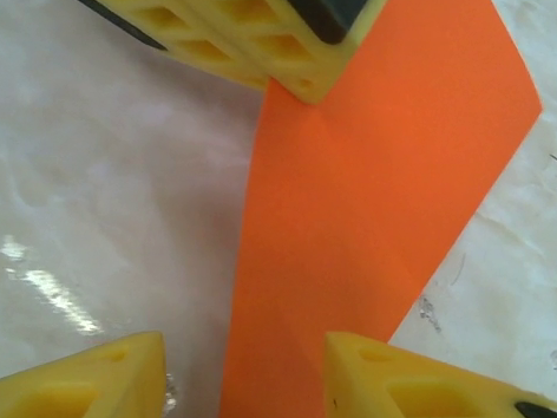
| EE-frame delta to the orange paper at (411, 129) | Right 2 inches, up 1 inch, forward 3 inches. |
